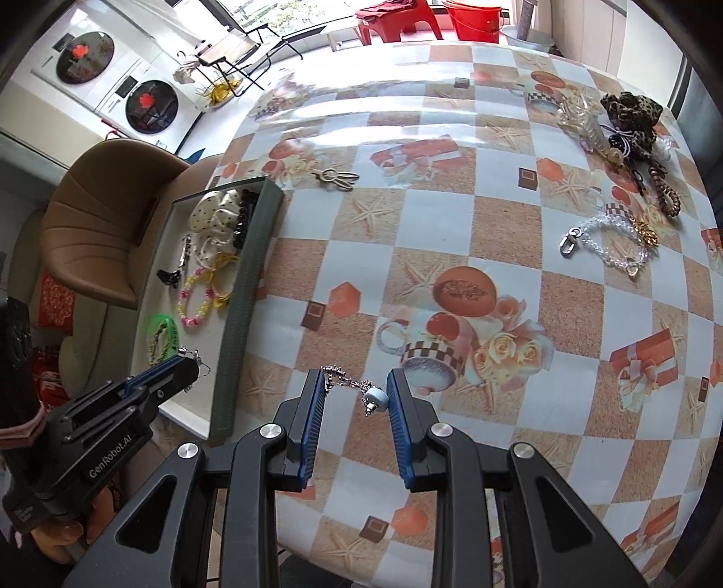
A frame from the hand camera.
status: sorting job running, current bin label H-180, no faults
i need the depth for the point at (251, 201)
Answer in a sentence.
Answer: Along the camera's viewing axis, the point at (251, 201) is 29.9 centimetres out.
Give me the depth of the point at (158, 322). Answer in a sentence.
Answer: Relative to the camera, the point at (158, 322) sits at a depth of 32.3 centimetres.
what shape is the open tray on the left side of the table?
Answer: Rectangular
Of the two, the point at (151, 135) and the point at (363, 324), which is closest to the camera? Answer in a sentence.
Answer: When the point at (151, 135) and the point at (363, 324) are compared by distance to the camera, the closer is the point at (363, 324).
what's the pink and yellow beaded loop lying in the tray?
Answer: It looks like a beaded bracelet.
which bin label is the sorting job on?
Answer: H-180
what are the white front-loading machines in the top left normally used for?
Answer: They're normally used for washing or drying clothes.
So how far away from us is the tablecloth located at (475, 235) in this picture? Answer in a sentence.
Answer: From the viewpoint of this photo, the tablecloth located at (475, 235) is 21.7 centimetres away.
